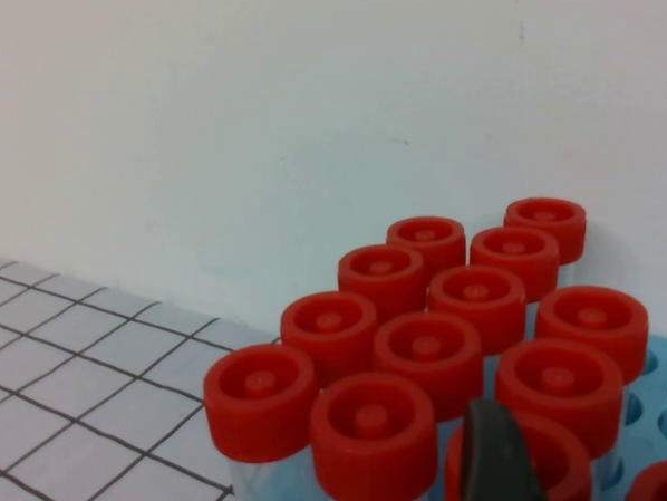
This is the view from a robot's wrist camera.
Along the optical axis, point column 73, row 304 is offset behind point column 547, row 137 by 7.7 inches.
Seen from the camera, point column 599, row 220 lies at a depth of 10.0 inches.
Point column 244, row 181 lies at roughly 13.6 inches from the camera.
